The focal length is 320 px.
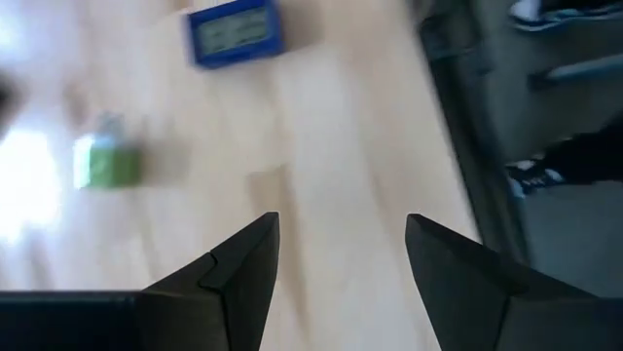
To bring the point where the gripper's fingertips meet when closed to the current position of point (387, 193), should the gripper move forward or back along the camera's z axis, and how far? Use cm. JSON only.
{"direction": "forward", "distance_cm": 8.9}

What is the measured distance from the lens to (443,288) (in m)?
0.081

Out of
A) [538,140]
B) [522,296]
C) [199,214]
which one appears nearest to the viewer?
[522,296]

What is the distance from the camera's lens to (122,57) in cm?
22.8

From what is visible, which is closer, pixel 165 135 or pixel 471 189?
pixel 471 189

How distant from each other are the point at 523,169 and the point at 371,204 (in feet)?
0.300

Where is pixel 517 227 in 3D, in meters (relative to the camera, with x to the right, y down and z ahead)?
(0.121, 0.029, 0.186)

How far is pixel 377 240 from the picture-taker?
0.200m

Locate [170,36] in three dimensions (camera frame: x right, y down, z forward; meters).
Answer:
(-0.101, -0.100, 0.221)

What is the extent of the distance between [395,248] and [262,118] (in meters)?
0.121

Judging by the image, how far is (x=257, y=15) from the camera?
7.76 inches

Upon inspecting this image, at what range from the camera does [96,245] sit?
0.234 m

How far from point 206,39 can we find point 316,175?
0.113 m

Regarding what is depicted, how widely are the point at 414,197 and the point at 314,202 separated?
0.063 m

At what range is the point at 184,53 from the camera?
21.9cm

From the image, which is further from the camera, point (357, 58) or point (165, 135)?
point (165, 135)

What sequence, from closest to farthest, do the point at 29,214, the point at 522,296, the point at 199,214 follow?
the point at 522,296 < the point at 199,214 < the point at 29,214

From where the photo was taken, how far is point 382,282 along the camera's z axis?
0.200 meters

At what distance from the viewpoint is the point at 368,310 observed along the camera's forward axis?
201 millimetres

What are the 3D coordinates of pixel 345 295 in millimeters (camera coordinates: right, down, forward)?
(20, 76, 204)

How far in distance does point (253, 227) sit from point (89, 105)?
216 mm

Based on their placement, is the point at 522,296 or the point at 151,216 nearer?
the point at 522,296

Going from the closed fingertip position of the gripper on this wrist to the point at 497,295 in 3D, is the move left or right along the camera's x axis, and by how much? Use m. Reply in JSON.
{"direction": "right", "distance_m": 0.026}

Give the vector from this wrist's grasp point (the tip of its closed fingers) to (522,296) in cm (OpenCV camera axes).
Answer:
(2.8, 0.2, -5.3)

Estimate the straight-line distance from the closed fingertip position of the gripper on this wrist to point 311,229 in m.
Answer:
0.099

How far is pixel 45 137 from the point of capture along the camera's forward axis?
24.0 centimetres

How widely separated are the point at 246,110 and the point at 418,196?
4.92 inches
